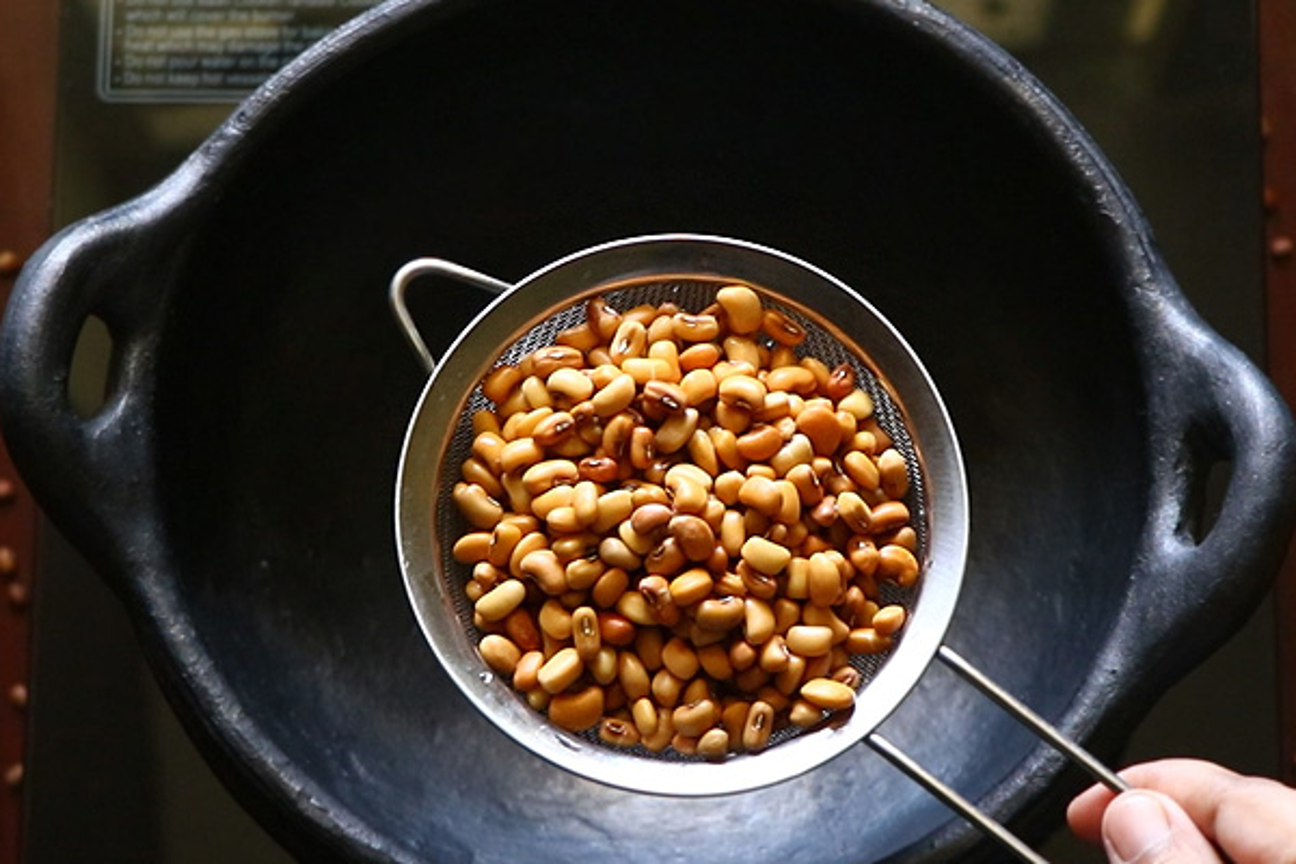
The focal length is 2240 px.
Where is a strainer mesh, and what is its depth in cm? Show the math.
Location: (683, 301)
Endpoints: (441, 465), (912, 439)
Size in the image = sqrt((912 - 441)^2 + (465 - 439)^2) = 472 px
Real size: about 11.7 cm
Depth = focal length * real size / size in the image = 2240 * 11.7 / 472 = 55.5 cm
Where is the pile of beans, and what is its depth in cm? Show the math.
Location: (683, 528)
Endpoints: (554, 346), (817, 722)
Size in the image = sqrt((817 - 554)^2 + (722 - 346)^2) = 459 px
Real size: about 10.8 cm
Depth = focal length * real size / size in the image = 2240 * 10.8 / 459 = 52.7 cm
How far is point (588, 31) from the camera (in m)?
0.57
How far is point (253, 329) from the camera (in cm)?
57.5
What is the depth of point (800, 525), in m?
0.53
